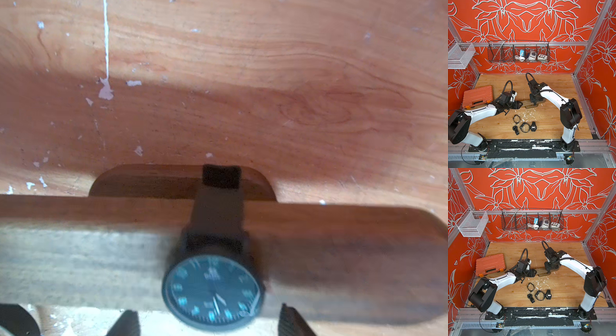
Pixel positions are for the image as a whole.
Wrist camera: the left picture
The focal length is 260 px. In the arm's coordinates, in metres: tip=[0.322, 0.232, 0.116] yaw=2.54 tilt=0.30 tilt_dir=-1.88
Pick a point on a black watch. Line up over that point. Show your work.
Black watch: pixel (212, 292)
Where the gripper would land: (214, 306)
Error right in the image ≈ -0.001 m
Error up in the image ≈ 0.005 m
Image right, in the arm's axes = (cos(yaw), sin(yaw)) = (cos(2.54), sin(2.54)) = (-0.824, 0.566)
Image up, in the arm's axes = (-sin(yaw), cos(yaw)) = (-0.566, -0.824)
Move = error right · image right + error up · image up = -0.001 · (-0.824, 0.566) + 0.005 · (-0.566, -0.824) = (-0.002, -0.005) m
Goal = tip + move = (0.322, 0.232) + (-0.002, -0.005) = (0.320, 0.227) m
Distance to move = √((-0.002)² + (-0.005)²) = 0.005 m
Lined up before moving (within 0.02 m)? 0.005 < 0.02, so yes
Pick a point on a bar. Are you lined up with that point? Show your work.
Bar: pixel (47, 255)
Where the gripper would land: (214, 306)
Error right in the image ≈ -0.073 m
Error up in the image ≈ 0.014 m
Image right, in the arm's axes = (cos(yaw), sin(yaw)) = (cos(2.54), sin(2.54)) = (-0.824, 0.566)
Image up, in the arm's axes = (-sin(yaw), cos(yaw)) = (-0.566, -0.824)
Move = error right · image right + error up · image up = -0.073 · (-0.824, 0.566) + 0.014 · (-0.566, -0.824) = (0.052, -0.053) m
Goal = tip + move = (0.322, 0.232) + (0.052, -0.053) = (0.374, 0.179) m
Distance to move = √(0.052² + (-0.053)²) = 0.074 m
Lined up (within 0.02 m)? 0.074 ≥ 0.02, so no
